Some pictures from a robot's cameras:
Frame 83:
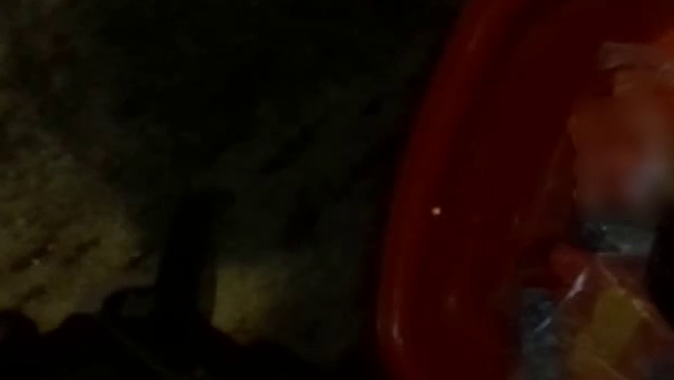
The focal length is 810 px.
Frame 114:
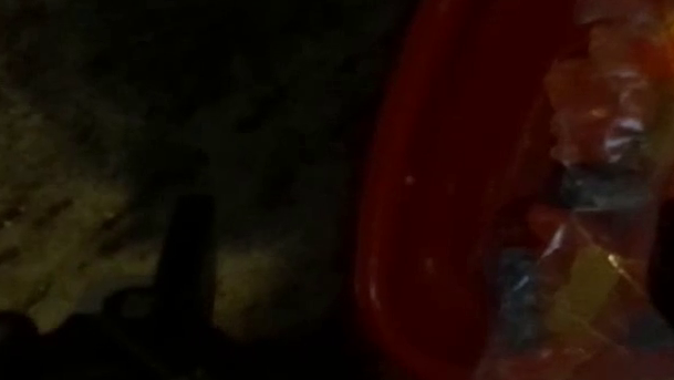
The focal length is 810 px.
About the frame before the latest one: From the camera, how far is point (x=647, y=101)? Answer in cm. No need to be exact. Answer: 21 centimetres
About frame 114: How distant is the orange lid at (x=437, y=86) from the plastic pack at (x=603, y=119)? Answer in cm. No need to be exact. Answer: 4 centimetres
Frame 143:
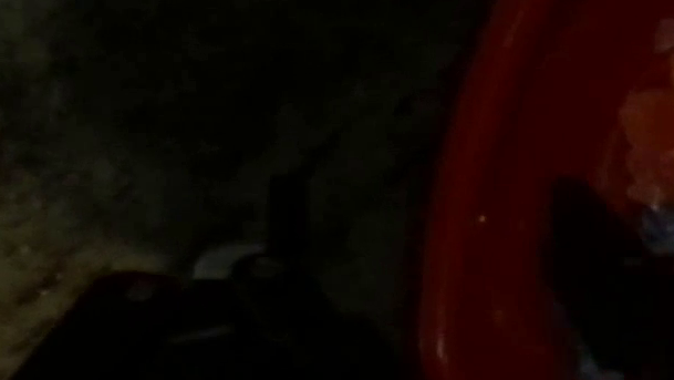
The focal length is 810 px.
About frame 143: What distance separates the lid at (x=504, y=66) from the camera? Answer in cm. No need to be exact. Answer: 18 centimetres
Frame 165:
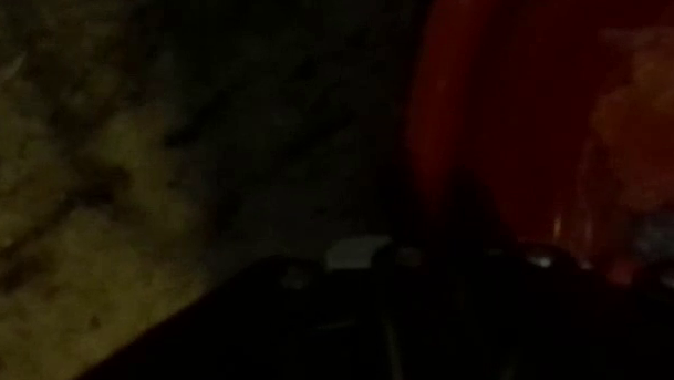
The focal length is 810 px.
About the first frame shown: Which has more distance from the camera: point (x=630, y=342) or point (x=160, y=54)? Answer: point (x=630, y=342)
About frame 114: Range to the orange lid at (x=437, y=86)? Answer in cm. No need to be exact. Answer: 20 centimetres
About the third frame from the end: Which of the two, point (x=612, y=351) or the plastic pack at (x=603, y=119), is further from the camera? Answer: point (x=612, y=351)
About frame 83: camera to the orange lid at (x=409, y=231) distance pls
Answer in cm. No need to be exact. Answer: 21 centimetres
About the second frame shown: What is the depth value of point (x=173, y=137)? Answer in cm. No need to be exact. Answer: 20 centimetres
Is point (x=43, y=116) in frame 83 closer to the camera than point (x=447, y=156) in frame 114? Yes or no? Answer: yes
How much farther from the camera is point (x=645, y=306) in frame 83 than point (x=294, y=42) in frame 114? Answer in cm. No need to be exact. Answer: 3 centimetres
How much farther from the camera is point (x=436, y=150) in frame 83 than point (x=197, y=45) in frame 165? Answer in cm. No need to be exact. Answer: 5 centimetres
